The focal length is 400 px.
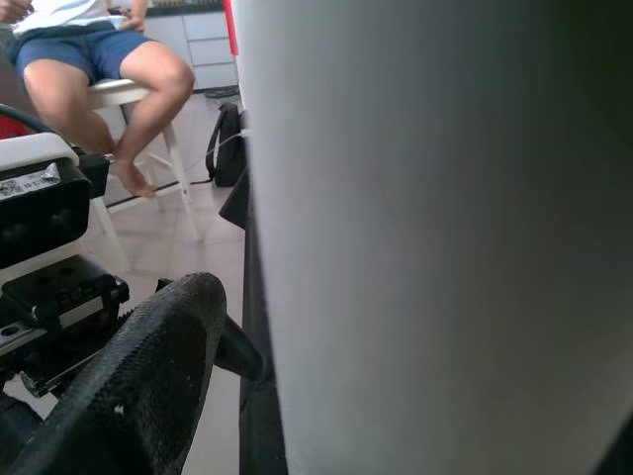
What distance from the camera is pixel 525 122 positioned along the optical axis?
9.1 centimetres

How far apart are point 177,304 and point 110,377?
0.016 m

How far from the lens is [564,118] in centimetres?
8.8

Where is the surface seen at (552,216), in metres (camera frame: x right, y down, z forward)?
(0.056, -0.004, 0.094)

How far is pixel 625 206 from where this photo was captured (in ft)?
0.295

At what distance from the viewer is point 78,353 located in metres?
0.186

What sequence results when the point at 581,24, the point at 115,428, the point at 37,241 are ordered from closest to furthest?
the point at 115,428
the point at 581,24
the point at 37,241

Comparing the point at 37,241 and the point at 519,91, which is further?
the point at 37,241

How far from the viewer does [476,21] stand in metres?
0.092

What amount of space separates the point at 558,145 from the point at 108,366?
101mm

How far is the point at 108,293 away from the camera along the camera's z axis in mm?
190

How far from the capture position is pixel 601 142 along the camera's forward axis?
8.7cm

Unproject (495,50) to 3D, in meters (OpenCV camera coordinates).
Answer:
(0.041, -0.042, 0.091)

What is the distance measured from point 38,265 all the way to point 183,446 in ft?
0.517

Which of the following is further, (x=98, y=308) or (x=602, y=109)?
(x=98, y=308)

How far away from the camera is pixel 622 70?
82mm

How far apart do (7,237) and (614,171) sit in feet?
0.658

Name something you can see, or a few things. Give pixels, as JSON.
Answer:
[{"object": "leg", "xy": [156, 74]}, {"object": "person", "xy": [109, 68]}]
